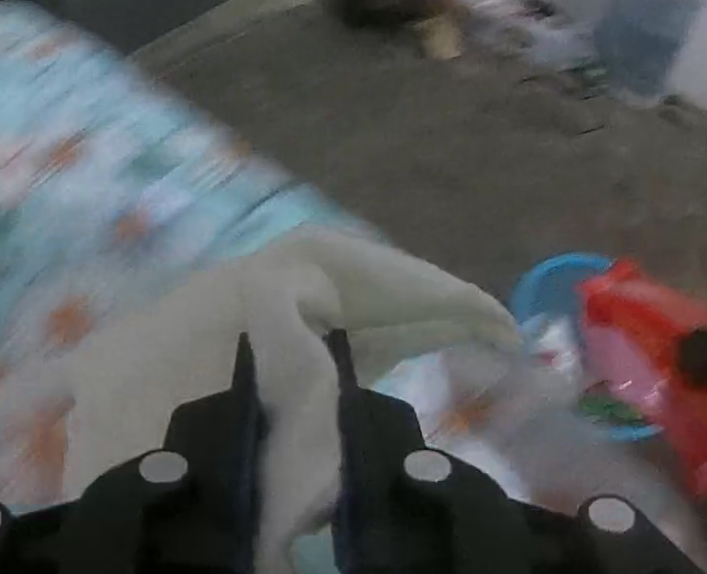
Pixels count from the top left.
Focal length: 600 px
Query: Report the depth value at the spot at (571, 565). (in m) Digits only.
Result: 0.070
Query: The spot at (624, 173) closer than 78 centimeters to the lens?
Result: no
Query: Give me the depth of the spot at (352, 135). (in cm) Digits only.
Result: 112.7
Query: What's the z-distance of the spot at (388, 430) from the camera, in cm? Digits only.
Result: 9.0
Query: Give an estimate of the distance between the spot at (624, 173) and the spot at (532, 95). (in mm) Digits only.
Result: 296
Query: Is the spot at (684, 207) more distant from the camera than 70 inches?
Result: no
